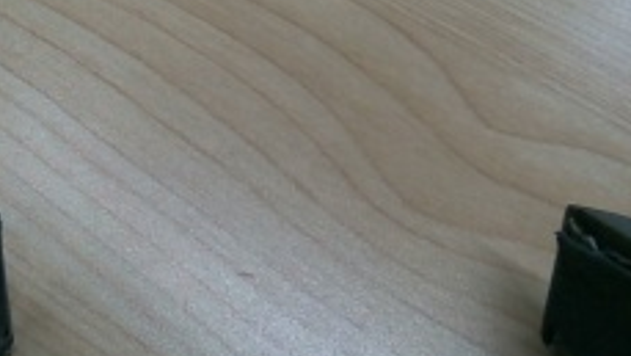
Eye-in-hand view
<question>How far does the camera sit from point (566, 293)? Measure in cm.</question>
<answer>The camera is 8.7 centimeters from point (566, 293).</answer>
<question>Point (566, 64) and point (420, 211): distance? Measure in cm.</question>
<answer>Estimated: 4.9 centimeters.</answer>
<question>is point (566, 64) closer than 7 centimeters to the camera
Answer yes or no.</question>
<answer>no</answer>
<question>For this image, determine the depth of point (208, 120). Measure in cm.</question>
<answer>About 11.8 centimeters.</answer>
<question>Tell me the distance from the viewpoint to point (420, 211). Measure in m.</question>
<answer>Depth: 0.114 meters.</answer>
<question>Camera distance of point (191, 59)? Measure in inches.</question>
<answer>Roughly 4.9 inches from the viewpoint.</answer>
